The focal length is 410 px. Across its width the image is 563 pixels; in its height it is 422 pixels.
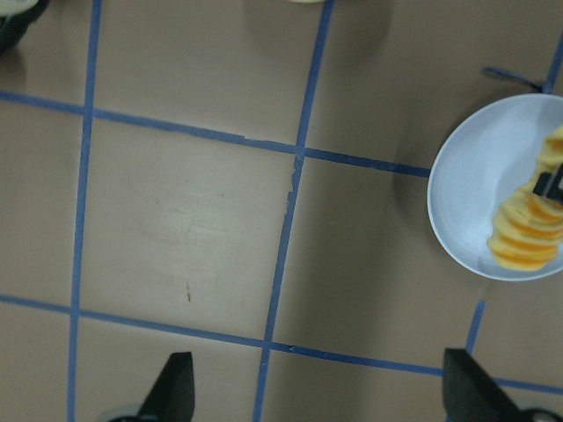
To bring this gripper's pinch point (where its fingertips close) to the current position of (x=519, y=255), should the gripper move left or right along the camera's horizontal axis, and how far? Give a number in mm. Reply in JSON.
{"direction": "right", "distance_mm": 211}

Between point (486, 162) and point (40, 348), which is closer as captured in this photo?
point (486, 162)

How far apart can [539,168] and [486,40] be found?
150 millimetres

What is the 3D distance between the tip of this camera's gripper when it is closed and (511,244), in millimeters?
306

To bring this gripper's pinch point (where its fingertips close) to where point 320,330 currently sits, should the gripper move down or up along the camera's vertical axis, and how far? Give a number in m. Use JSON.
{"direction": "down", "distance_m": 0.085}

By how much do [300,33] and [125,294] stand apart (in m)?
0.363

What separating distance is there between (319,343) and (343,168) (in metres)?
0.215

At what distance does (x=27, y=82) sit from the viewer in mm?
449

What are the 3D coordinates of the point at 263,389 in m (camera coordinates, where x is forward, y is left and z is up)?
(0.515, 0.026, -0.223)

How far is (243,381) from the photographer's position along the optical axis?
51.4 cm

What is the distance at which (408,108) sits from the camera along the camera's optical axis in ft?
1.436

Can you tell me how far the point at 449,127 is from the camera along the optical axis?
0.440 metres

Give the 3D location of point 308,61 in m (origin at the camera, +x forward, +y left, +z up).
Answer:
(0.432, -0.026, 0.161)

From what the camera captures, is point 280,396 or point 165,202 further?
point 280,396

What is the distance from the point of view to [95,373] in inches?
20.48

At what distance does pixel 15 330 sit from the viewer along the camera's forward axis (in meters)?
0.512

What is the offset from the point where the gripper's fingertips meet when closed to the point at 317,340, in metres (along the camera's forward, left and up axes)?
(0.338, -0.028, -0.099)

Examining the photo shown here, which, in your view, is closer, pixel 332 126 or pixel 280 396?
pixel 332 126

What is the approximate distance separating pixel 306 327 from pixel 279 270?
0.080 metres

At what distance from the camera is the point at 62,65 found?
44.4 cm

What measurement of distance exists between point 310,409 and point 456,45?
1.502ft

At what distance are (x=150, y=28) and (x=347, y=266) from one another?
0.339 meters

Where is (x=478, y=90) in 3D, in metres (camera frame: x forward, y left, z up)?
(0.431, -0.205, 0.130)

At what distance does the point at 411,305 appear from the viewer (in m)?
0.484

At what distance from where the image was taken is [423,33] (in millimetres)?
421
